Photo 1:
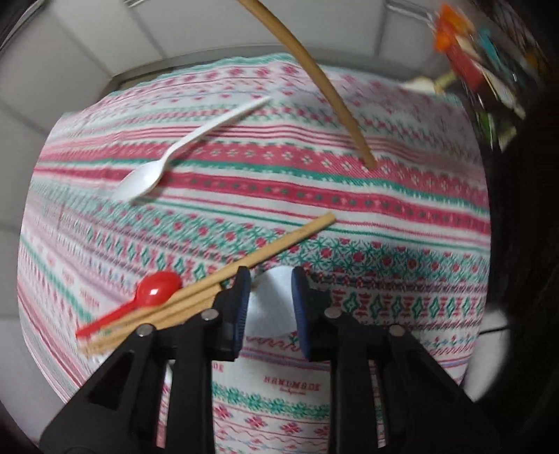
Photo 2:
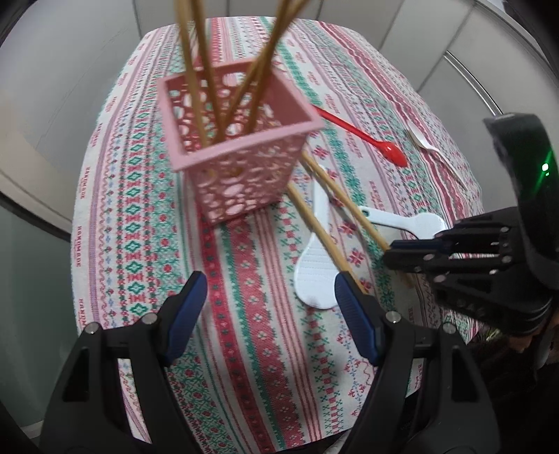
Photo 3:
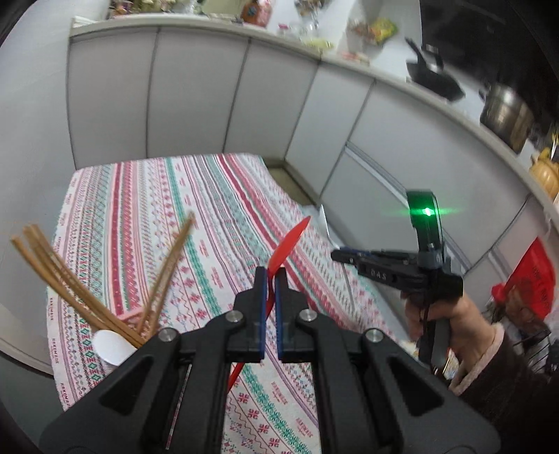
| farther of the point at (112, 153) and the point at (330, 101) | the point at (330, 101) |
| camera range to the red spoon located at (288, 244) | 0.127m |
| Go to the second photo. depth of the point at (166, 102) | 0.089m |
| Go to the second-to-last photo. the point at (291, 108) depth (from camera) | 0.108m |
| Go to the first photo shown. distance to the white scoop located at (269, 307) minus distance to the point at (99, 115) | -0.097m |
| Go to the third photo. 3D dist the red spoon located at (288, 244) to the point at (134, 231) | 0.339m |
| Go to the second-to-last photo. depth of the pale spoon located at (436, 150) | 0.239m |
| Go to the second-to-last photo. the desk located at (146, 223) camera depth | 0.159m |
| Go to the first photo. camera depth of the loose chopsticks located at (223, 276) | 0.138m |
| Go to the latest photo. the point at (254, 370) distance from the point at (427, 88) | 1.129m |
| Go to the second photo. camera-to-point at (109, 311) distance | 0.128m |
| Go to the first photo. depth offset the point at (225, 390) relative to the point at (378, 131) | -0.032m |
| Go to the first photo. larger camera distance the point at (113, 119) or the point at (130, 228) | the point at (113, 119) |
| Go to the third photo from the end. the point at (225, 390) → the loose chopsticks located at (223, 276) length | 0.094m |
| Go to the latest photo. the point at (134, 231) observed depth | 0.342m |
